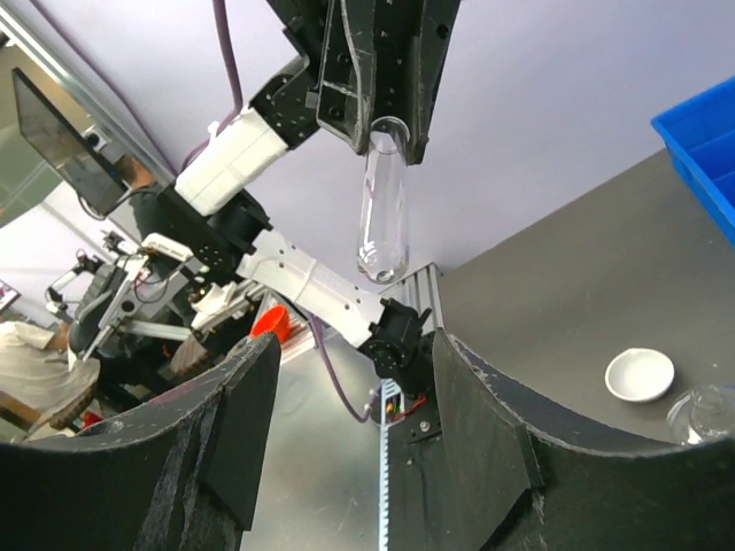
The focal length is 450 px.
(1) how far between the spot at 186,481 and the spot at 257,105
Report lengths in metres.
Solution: Estimated: 0.381 metres.
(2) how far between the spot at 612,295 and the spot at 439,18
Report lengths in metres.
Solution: Estimated: 0.482 metres.
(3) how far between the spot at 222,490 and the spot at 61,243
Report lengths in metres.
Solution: Estimated: 3.790 metres.
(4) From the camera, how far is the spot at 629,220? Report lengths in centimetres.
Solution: 66.1 centimetres.
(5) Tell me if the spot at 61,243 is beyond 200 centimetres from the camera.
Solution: yep
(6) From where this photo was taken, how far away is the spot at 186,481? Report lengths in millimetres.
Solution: I'd say 70 millimetres.
